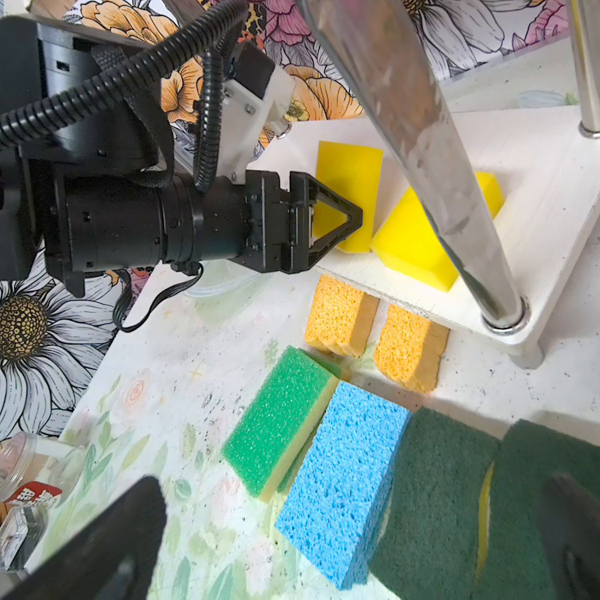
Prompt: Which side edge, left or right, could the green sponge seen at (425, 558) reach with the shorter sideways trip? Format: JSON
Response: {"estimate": "right"}

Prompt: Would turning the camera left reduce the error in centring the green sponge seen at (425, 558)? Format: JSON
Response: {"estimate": "no"}

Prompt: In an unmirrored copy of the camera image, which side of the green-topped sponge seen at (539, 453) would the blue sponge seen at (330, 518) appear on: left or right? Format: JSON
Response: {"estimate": "left"}

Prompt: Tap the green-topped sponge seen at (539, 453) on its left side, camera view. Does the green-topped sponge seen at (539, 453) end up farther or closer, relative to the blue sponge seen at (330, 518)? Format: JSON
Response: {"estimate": "farther"}

